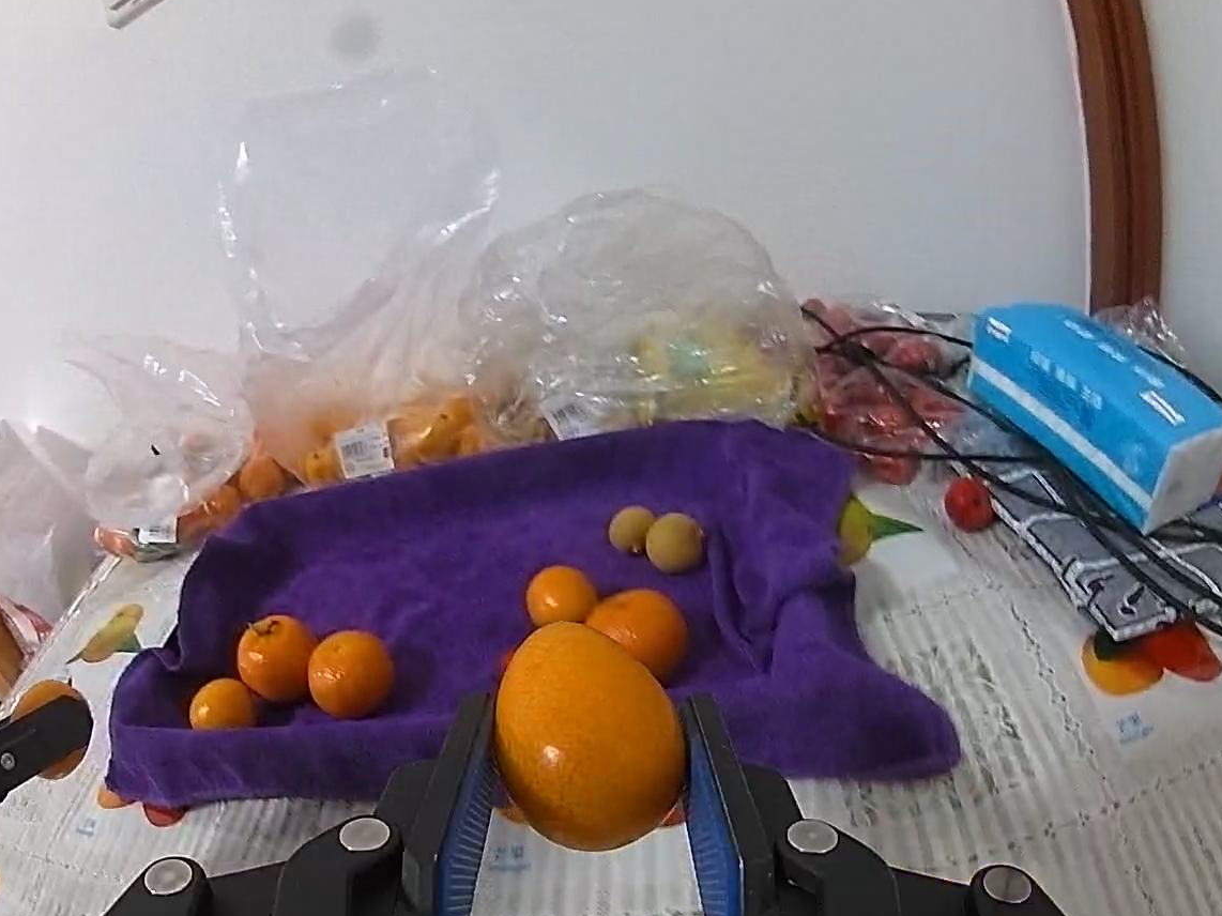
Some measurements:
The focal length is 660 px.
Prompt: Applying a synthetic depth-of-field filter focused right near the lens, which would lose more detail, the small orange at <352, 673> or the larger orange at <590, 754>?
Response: the small orange

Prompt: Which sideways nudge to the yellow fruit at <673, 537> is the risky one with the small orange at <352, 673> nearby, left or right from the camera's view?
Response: left

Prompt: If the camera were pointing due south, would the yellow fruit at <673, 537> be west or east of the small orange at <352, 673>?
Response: west

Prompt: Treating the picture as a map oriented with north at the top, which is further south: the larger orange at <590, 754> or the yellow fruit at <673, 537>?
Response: the larger orange

